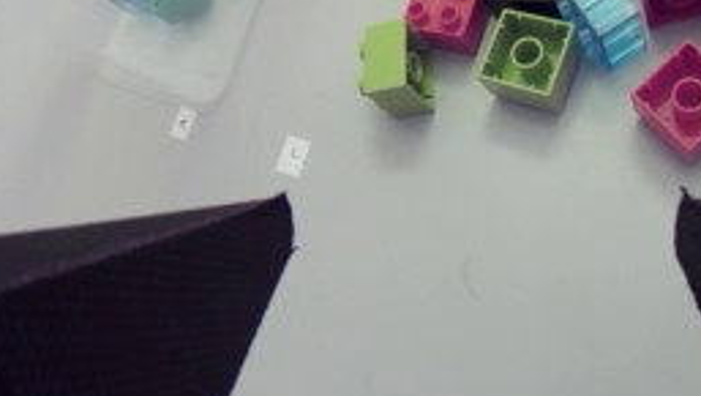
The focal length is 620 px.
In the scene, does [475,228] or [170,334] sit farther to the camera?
[475,228]

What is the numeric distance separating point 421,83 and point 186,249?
0.663ft

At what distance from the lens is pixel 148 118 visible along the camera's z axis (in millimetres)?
364

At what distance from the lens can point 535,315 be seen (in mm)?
228

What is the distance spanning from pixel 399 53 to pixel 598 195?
0.321 ft

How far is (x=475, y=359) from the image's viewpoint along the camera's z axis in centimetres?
23.6

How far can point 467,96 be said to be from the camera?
0.858 ft

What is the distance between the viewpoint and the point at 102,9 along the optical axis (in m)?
0.25

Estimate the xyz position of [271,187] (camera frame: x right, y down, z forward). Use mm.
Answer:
(-39, -4, 303)

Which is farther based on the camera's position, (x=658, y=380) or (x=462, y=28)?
(x=462, y=28)

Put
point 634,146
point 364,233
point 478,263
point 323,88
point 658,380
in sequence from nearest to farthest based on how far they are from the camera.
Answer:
point 658,380 < point 634,146 < point 478,263 < point 364,233 < point 323,88

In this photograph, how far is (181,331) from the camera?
78 mm

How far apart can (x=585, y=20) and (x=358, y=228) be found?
13.1cm

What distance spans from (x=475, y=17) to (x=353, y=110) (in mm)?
73

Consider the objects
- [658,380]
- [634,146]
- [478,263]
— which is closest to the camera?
[658,380]

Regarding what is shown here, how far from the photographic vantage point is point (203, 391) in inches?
3.32

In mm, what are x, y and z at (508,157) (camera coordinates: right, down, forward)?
(64, -16, 246)

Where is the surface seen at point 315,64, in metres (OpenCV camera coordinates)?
(-0.019, -0.067, 0.308)

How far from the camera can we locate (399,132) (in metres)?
0.27

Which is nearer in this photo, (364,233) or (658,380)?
(658,380)

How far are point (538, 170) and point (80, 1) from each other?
0.20m

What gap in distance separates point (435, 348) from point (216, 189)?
0.467 ft

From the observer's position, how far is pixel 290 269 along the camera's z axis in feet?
0.94
